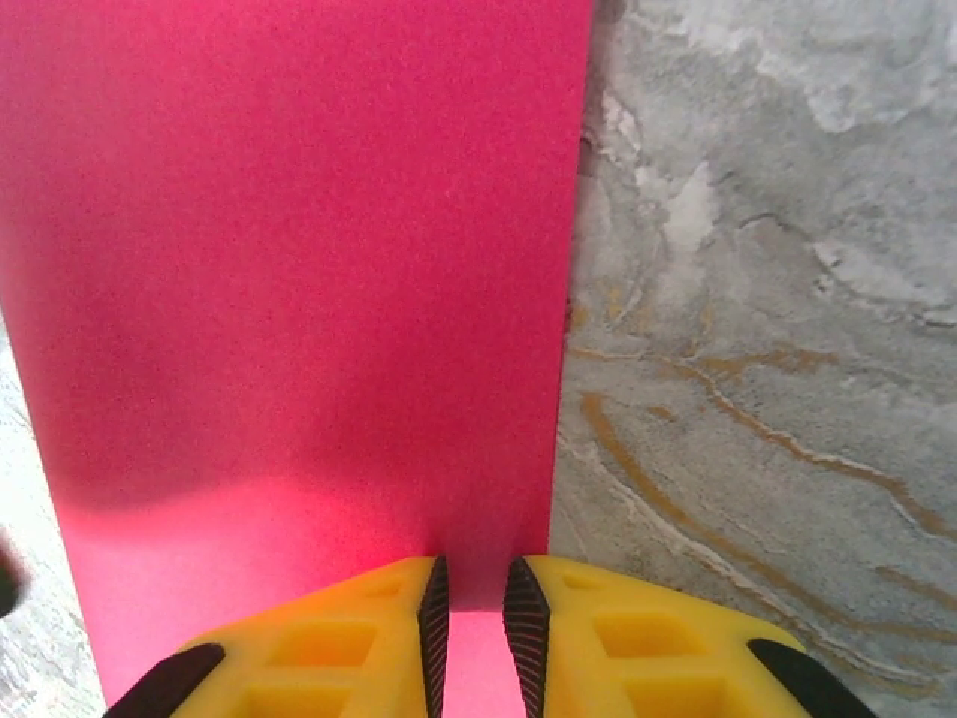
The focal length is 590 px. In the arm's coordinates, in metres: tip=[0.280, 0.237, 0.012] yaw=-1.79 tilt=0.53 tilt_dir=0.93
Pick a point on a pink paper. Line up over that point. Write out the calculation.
Pink paper: at (287, 213)
Where the gripper would land: (487, 580)
Offset right in the image ≈ -0.024 m
Offset up in the image ≈ 0.058 m
Image right, in the arm's axes = (cos(yaw), sin(yaw)) = (cos(-1.79), sin(-1.79)) = (-0.217, -0.976)
Image up, in the arm's axes = (-sin(yaw), cos(yaw)) = (0.976, -0.217)
Move = offset right * image right + offset up * image up = -0.024 * (-0.217, -0.976) + 0.058 * (0.976, -0.217) = (0.062, 0.011) m
New position = tip + move = (0.280, 0.237) + (0.062, 0.011) = (0.342, 0.248) m
Distance to move = sqrt(0.062^2 + 0.011^2) = 0.063 m
Lined up before the move (within 0.02 m)? 0.063 >= 0.02, so no
